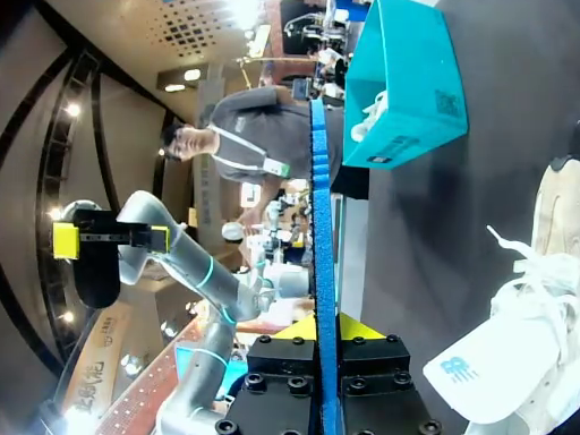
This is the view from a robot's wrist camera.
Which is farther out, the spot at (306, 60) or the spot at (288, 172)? The spot at (306, 60), it's more distant.
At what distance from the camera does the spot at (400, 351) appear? The camera is 0.070 meters from the spot at (400, 351).
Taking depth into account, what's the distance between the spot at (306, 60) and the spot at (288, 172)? Roughly 5.537 meters.
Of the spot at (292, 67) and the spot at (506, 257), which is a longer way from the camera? The spot at (292, 67) lies farther out.
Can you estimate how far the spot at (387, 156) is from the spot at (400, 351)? Straight line: 0.498 meters.
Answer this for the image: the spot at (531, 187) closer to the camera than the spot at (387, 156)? yes
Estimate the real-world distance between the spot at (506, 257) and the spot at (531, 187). I get 0.093 meters.
